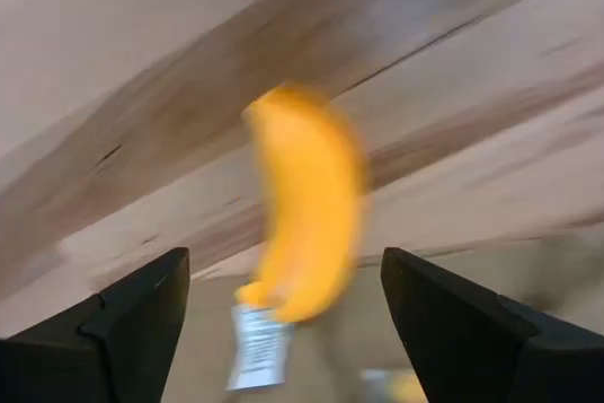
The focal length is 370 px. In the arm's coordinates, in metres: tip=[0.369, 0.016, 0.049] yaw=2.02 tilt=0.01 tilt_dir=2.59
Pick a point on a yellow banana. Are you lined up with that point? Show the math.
Yellow banana: pixel (309, 158)
Going straight down, the gripper lands at: (286, 227)
Gap right in the image ≈ 0.007 m
Gap up in the image ≈ 0.026 m
Image right, in the arm's axes = (cos(yaw), sin(yaw)) = (cos(2.02), sin(2.02)) = (-0.434, 0.901)
Image up, in the arm's axes = (-sin(yaw), cos(yaw)) = (-0.901, -0.434)
Move = gap right × image right + gap up × image up = 0.007 × (-0.434, 0.901) + 0.026 × (-0.901, -0.434) = (-0.026, -0.005) m
Goal = tip + move = (0.369, 0.016) + (-0.026, -0.005) = (0.343, 0.011) m
Distance to move = √((-0.026)² + (-0.005)²) = 0.026 m
Lined up (within 0.02 m)? 0.026 ≥ 0.02, so no
